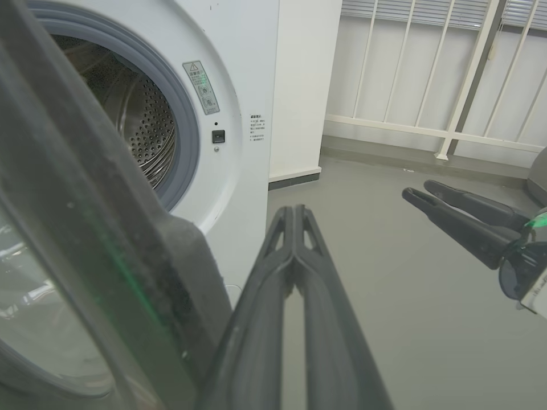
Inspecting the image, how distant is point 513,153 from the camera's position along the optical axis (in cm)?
165.9

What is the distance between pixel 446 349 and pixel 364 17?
5.708 ft

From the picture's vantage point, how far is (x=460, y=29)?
146.8cm

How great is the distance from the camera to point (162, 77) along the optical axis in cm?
40.4

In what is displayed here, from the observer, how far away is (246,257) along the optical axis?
647 mm

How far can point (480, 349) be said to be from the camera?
0.683 m

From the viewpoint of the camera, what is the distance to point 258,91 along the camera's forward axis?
1.529 ft

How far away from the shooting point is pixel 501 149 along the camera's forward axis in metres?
1.706

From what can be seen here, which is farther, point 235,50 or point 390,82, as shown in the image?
point 390,82

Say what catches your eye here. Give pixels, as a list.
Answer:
- door [79, 216]

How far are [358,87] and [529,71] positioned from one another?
101.8 cm

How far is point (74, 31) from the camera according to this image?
12.88 inches

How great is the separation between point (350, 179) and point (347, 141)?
59.9 centimetres

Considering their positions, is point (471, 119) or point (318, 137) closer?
point (318, 137)

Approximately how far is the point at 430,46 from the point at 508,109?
648mm

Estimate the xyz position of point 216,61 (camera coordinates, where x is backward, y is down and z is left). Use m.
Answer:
(-0.426, -0.219, 0.087)

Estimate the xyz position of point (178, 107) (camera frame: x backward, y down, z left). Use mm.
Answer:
(-438, -150, 146)

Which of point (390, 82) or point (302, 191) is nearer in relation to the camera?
point (302, 191)
